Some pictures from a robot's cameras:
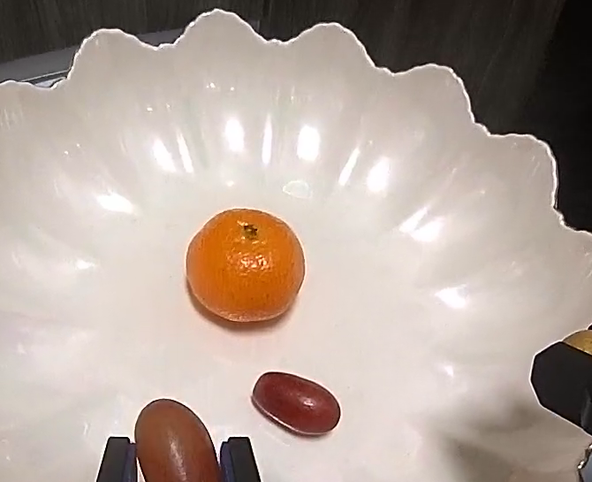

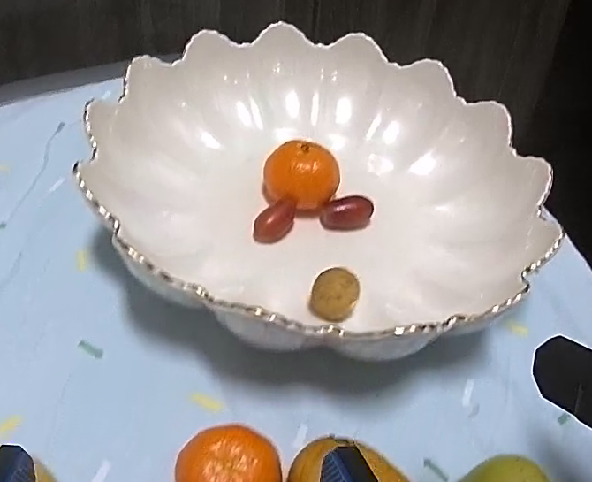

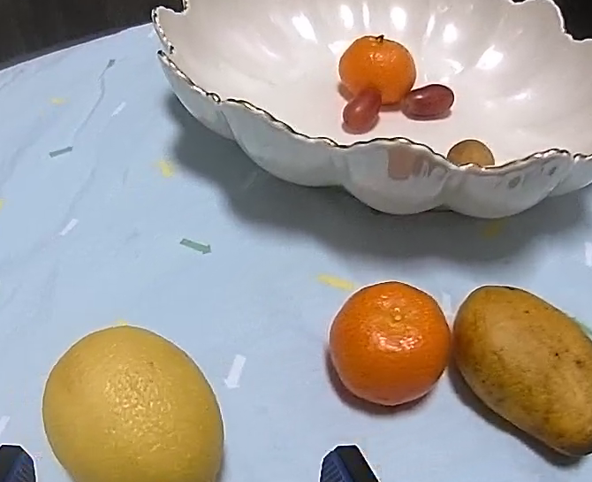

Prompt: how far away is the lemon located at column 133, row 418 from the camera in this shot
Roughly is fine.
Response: around 14 cm

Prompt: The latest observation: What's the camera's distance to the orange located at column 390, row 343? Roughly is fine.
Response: around 18 cm

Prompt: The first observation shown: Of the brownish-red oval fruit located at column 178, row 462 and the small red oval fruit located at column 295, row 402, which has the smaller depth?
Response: the brownish-red oval fruit

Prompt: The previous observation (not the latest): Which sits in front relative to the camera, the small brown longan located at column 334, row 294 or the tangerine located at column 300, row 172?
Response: the small brown longan

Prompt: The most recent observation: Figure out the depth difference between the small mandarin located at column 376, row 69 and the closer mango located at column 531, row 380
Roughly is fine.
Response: around 14 cm

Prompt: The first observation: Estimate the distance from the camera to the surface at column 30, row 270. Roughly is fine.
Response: around 21 cm

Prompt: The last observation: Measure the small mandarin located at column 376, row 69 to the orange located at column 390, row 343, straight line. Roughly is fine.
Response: around 19 cm

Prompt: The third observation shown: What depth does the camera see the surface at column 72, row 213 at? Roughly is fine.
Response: around 26 cm

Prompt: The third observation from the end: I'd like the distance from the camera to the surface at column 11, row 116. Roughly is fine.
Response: around 21 cm

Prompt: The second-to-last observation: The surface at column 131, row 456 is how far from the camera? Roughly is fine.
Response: around 23 cm

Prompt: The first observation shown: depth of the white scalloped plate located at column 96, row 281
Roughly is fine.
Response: around 22 cm

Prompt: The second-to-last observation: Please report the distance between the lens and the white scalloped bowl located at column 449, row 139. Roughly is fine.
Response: around 38 cm

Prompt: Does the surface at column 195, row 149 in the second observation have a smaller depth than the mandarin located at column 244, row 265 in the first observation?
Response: no

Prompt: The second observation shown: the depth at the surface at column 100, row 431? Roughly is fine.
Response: around 23 cm

